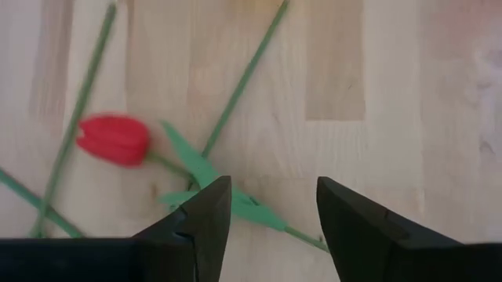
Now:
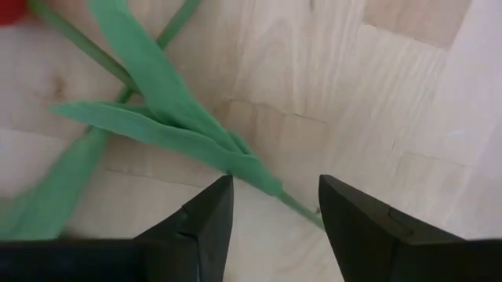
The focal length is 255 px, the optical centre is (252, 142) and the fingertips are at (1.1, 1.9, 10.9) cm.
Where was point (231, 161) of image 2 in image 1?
[250, 211]
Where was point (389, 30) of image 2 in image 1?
[322, 120]
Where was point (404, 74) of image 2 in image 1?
[343, 140]
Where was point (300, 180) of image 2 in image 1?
[300, 219]
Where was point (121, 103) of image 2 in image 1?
[187, 191]
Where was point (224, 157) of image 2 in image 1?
[246, 210]
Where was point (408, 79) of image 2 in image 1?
[347, 143]
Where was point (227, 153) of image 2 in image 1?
[247, 207]
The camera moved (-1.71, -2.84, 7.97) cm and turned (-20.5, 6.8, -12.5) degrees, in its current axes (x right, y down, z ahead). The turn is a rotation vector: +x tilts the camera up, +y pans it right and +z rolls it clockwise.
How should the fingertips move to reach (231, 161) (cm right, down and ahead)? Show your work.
Same point in image 1: (250, 211)
Lens distortion: small
With the camera's turn undone = (250, 211) rotated by (20.5, -6.8, 12.5) degrees = (215, 114)
Disparity in y = 114 - 161 = -47 px
Pixels from centre = 114 - 142 = -28 px
Depth = (focal length · move down - pixels from centre · move ahead) / disparity = (255 · (-2.84) - (-28) · 7.97) / (-47) = (-724.2 - (-223.16)) / (-47) = -501.04 / (-47) = 10.7 cm
Right of the camera = (x - centre x) · depth / focal length = (231 - 252) · 10.7 / 255 = -0.9 cm
Down from the camera = (y - centre y) · depth / focal length = (161 - 142) · 10.7 / 255 = 0.8 cm
From the fingertips = (right, down, depth) - fingertips = (-0.9, 0.8, 10.7) - (1.1, 1.9, 10.9) = (-2.0, -1.1, -0.2) cm
Would closing now pinch that exact spot? maybe
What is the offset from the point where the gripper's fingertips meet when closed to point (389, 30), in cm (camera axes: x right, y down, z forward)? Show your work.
Same point in image 1: (322, 120)
Lens distortion: small
With the camera's turn undone = (322, 120) rotated by (20.5, -6.8, 12.5) degrees = (309, 38)
Disparity in x = 309 - 389 = -80 px
Pixels from centre = 309 - 252 = 57 px
Depth = (focal length · move right - pixels from centre · move ahead) / disparity = (255 · (-1.71) - 57 · 7.97) / (-80) = (-436.05 - 454.29) / (-80) = -890.34 / (-80) = 11.1 cm
Right of the camera = (x - centre x) · depth / focal length = (389 - 252) · 11.1 / 255 = 6.0 cm
Down from the camera = (y - centre y) · depth / focal length = (30 - 142) · 11.1 / 255 = -4.9 cm
From the fingertips = (right, down, depth) - fingertips = (6.0, -4.9, 11.1) - (1.1, 1.9, 10.9) = (4.9, -6.8, 0.2) cm
Would closing now pinch that exact spot? no
